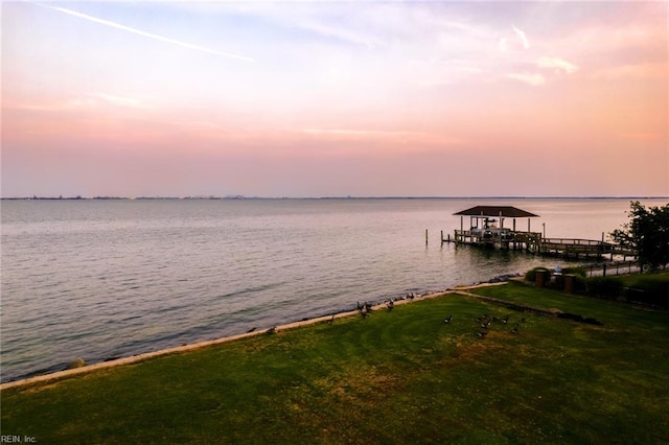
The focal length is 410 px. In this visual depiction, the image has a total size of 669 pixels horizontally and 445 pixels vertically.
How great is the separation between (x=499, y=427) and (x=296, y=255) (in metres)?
52.5

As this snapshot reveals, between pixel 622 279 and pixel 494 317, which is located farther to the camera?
pixel 622 279

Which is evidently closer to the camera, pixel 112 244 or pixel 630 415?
pixel 630 415

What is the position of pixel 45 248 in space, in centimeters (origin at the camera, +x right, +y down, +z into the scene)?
(-5081, 450, 7144)

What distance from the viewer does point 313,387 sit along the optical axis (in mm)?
13188

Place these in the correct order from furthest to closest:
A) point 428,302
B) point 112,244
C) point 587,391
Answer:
point 112,244 → point 428,302 → point 587,391

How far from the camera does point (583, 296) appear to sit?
2467 cm

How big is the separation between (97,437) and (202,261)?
1884 inches

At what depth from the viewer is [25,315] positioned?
3059cm

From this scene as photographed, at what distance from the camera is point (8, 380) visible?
19.9 m

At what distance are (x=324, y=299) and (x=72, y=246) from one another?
61156mm

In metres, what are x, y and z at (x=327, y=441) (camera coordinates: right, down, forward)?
(-0.17, 5.44, 10.09)

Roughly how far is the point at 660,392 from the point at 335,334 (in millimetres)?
11718

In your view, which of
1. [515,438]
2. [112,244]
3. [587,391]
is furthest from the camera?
[112,244]

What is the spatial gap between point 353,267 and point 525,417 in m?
39.7

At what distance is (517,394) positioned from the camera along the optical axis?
12.4 meters

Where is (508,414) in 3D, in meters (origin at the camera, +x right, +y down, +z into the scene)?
(4.82, 5.31, 11.25)

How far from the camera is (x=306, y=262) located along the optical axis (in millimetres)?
55219

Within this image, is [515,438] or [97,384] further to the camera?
[97,384]

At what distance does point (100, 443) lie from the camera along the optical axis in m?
9.99

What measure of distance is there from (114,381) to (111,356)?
1049 centimetres

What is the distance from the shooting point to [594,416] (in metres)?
11.1

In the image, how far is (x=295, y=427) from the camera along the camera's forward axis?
35.1 ft
